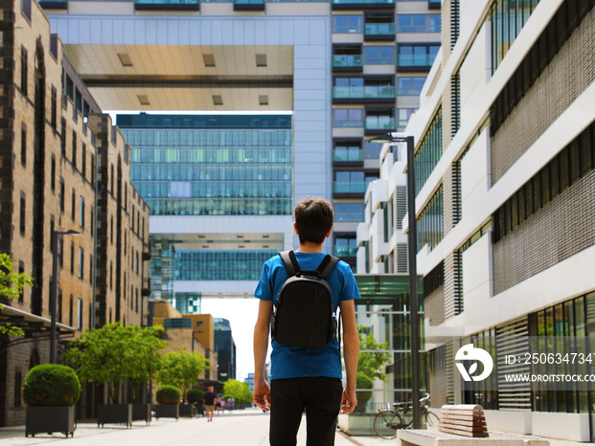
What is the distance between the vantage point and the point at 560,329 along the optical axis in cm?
2369

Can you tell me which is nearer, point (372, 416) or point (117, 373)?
point (372, 416)

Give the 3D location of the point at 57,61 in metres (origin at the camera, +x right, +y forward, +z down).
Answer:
(-11.86, 46.22, -8.00)

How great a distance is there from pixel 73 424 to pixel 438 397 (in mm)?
21493

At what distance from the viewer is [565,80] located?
73.4 ft

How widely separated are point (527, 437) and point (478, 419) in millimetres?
576

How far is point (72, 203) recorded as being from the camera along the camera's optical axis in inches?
1956

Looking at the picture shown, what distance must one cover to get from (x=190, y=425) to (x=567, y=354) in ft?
64.2

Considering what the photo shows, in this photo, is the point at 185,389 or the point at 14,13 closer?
the point at 14,13

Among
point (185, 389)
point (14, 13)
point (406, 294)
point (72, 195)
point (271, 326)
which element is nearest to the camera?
point (271, 326)

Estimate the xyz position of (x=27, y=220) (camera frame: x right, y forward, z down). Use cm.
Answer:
(-1160, 4006, -10)

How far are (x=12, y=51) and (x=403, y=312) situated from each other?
19.1 metres

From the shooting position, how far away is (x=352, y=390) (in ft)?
15.2

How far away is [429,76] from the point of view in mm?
47096

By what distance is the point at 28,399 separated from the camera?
26.2 m

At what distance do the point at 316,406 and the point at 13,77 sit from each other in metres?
35.9

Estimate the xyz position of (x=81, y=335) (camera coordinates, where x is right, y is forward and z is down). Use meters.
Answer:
(-9.98, 43.21, 5.21)

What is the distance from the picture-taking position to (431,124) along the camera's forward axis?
1767 inches

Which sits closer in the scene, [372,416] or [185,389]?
[372,416]

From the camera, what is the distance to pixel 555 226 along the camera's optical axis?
23.6 metres

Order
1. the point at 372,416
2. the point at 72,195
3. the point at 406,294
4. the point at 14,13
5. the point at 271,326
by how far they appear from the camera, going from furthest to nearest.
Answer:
the point at 72,195 → the point at 14,13 → the point at 406,294 → the point at 372,416 → the point at 271,326

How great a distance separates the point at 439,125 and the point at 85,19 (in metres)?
45.1

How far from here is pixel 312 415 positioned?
15.0 ft
